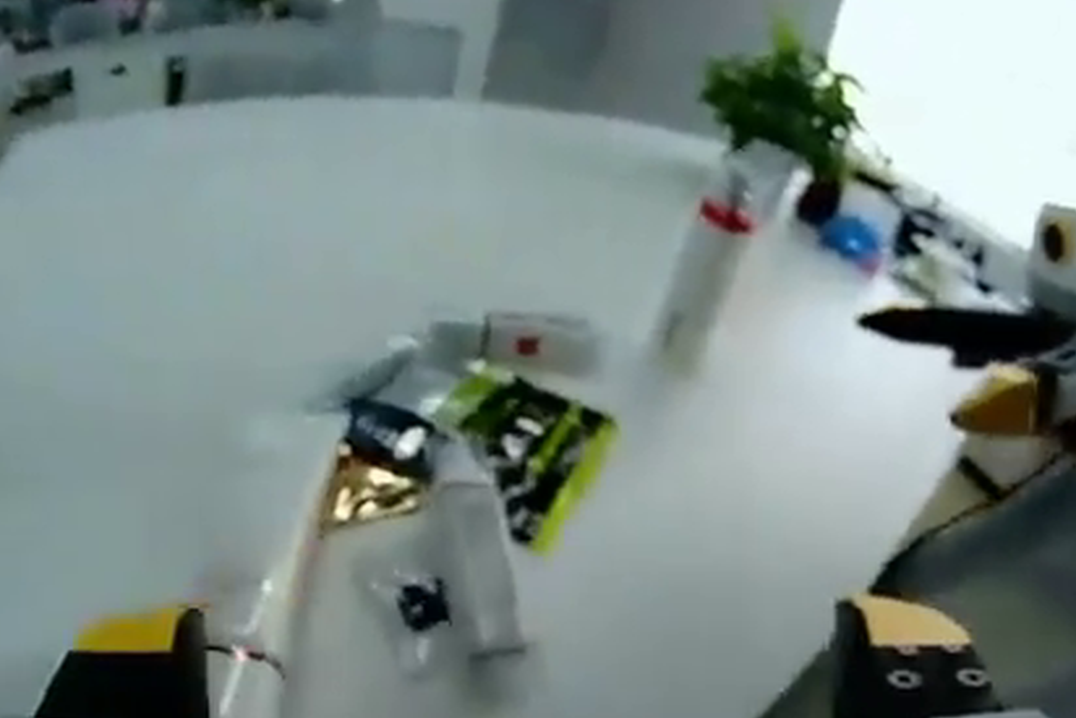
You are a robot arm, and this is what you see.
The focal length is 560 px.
With focus locked on the green plant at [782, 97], does the white squeeze tube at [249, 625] sit behind the focus or in front of the focus?
Answer: in front of the focus
Turn the image a quarter turn anticlockwise: which of the bottle at [468, 515] or the white squeeze tube is then nearer the left-hand edge?
Answer: the bottle
To narrow the gap between the bottle at [468, 515] and the white squeeze tube by nudging only the white squeeze tube, which side of the white squeeze tube do you touch, left or right, in the camera's view?
Answer: left
Would the lens need a shorter focus distance for the green plant than for the bottle at [468, 515]?
Answer: no
In the camera image, the white squeeze tube is present on which side of the green plant: left or right?
Answer: left
Turn the picture a quarter turn counterclockwise: would the green plant be below or above the bottle at [468, 515]?
Answer: above
